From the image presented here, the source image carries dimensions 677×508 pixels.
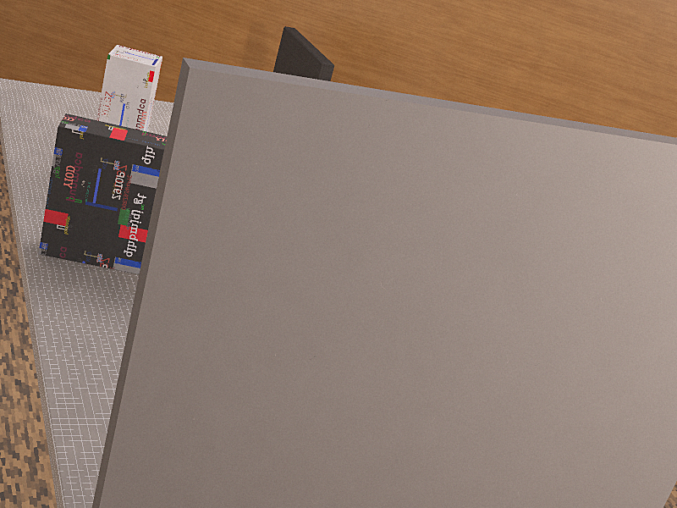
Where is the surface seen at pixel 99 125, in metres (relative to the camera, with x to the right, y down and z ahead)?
(-0.318, -0.171, 1.295)

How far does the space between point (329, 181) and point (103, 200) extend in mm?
708

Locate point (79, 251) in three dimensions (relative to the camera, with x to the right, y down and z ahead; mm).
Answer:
(-355, -4, 1332)

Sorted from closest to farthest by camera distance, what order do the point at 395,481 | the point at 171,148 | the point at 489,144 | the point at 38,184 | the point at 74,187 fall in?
1. the point at 171,148
2. the point at 489,144
3. the point at 395,481
4. the point at 74,187
5. the point at 38,184

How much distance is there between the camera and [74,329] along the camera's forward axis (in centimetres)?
119.2

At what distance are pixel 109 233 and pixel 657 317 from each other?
0.763 meters

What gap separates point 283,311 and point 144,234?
66.6 cm

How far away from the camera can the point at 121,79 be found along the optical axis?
150.6 centimetres

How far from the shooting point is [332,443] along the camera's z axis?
2.575 ft

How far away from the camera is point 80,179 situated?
1288 millimetres

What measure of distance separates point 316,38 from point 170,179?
332.5 centimetres

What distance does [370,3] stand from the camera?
12.318 feet

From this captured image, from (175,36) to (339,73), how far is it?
0.700 metres

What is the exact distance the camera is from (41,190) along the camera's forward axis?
1.519 meters

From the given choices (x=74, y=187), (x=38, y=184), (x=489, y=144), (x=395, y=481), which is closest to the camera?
(x=489, y=144)

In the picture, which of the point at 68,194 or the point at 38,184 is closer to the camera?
the point at 68,194

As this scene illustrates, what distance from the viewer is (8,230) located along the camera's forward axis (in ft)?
11.008

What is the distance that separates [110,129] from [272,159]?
2.316ft

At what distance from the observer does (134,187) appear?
1298mm

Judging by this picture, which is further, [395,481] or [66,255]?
[66,255]

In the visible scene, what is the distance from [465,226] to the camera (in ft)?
2.381

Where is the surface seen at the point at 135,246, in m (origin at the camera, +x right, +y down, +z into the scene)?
(-0.278, -0.010, 1.336)
